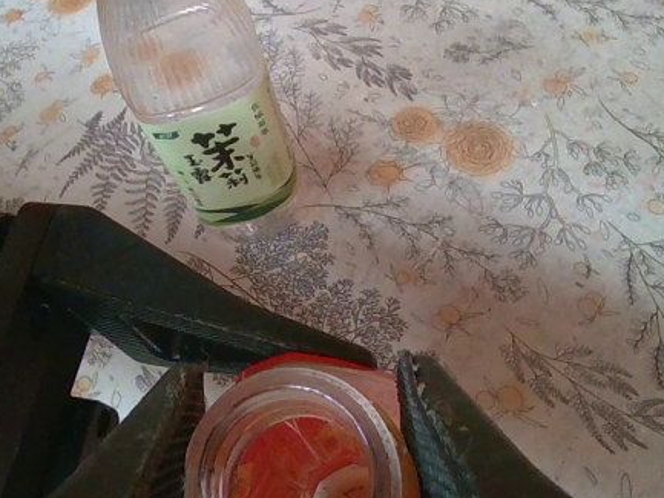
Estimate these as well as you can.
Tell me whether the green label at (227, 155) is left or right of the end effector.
left
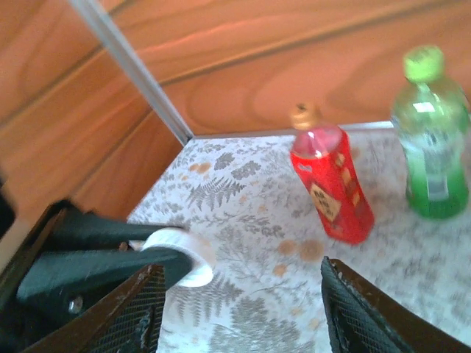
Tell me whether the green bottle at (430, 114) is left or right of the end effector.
right
